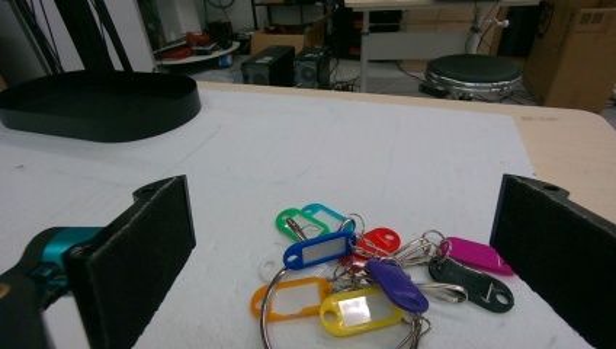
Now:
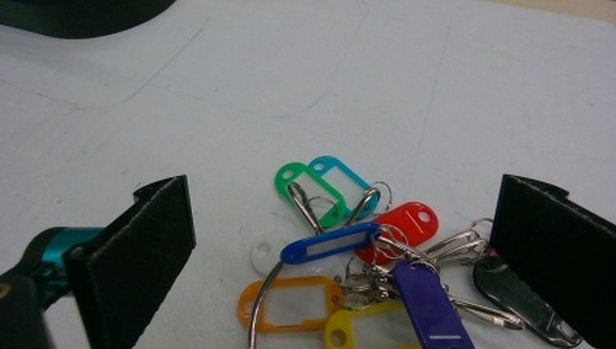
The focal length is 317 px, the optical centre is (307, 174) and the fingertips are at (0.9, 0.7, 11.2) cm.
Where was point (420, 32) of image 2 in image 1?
[378, 126]
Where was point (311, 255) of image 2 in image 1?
[306, 262]
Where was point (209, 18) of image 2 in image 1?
[222, 125]
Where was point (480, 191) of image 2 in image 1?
[429, 219]
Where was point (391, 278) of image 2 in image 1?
[366, 268]
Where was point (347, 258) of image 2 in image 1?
[334, 267]
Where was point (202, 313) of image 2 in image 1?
[222, 313]
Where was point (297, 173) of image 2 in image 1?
[292, 215]
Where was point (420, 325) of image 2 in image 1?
[388, 287]
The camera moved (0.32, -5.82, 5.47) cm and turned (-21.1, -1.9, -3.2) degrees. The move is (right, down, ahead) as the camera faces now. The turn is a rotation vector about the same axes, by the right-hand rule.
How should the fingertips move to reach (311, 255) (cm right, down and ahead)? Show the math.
Same point in image 1: (306, 262)
Lens distortion: small
Corrected for the turn = (306, 262) rotated by (21.1, 1.9, 3.2) degrees = (315, 143)
Shift in y = 143 - 255 = -112 px
Pixels from centre = 143 - 174 = -31 px
Depth = (focal length * move down - pixels from centre * move ahead) / shift = (317 * (-5.82) - (-31) * 5.47) / (-112) = (-1844.94 - (-169.57)) / (-112) = -1675.37 / (-112) = 15.0 cm
Right of the camera = (x - centre x) * depth / focal length = (311 - 307) * 15.0 / 317 = 0.2 cm
Down from the camera = (y - centre y) * depth / focal length = (255 - 174) * 15.0 / 317 = 3.8 cm
Offset = (right, down, depth) - fingertips = (0.2, 3.8, 15.0) - (0.9, 0.7, 11.2) = (-0.7, 3.1, 3.8) cm
Would closing now pinch that exact spot? no
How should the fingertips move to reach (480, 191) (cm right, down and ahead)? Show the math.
Same point in image 1: (429, 219)
Lens distortion: small
Corrected for the turn = (429, 219) rotated by (21.1, 1.9, 3.2) degrees = (443, 108)
Shift in y = 108 - 191 = -83 px
Pixels from centre = 108 - 174 = -66 px
Depth = (focal length * move down - pixels from centre * move ahead) / shift = (317 * (-5.82) - (-66) * 5.47) / (-83) = (-1844.94 - (-361.02)) / (-83) = -1483.92 / (-83) = 17.9 cm
Right of the camera = (x - centre x) * depth / focal length = (480 - 307) * 17.9 / 317 = 9.8 cm
Down from the camera = (y - centre y) * depth / focal length = (191 - 174) * 17.9 / 317 = 1.0 cm
Offset = (right, down, depth) - fingertips = (9.8, 1.0, 17.9) - (0.9, 0.7, 11.2) = (8.9, 0.3, 6.7) cm
Would closing now pinch that exact spot? no
